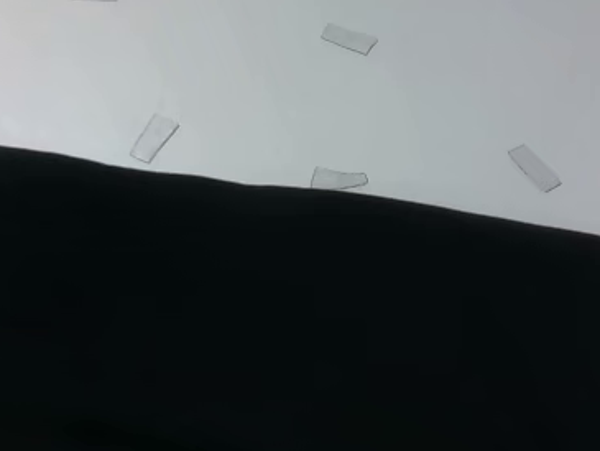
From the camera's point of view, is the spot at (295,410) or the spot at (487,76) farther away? the spot at (487,76)
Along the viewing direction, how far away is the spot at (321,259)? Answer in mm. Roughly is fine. 523 mm
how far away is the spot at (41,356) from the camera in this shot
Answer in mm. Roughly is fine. 515 mm
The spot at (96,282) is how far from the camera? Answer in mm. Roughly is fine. 524 mm
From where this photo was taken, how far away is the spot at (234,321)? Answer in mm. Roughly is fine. 507 mm
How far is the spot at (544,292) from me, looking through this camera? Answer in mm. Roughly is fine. 515 mm
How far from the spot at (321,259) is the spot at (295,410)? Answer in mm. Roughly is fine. 82 mm
